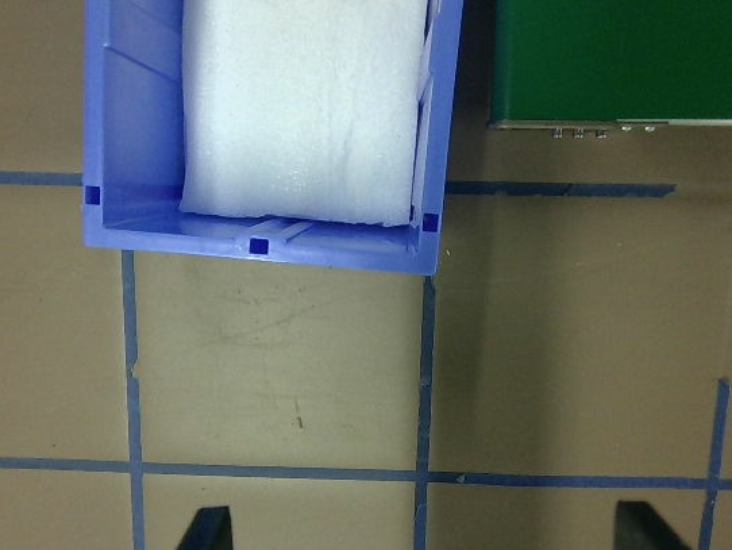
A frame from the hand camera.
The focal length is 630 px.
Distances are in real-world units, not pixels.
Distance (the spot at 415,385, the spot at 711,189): 27 centimeters
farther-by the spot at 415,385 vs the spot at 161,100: 9 centimeters
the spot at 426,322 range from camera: 50 centimeters
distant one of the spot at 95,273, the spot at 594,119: the spot at 95,273
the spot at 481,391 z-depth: 51 centimeters
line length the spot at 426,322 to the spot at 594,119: 19 centimeters
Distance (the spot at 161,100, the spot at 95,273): 16 centimeters
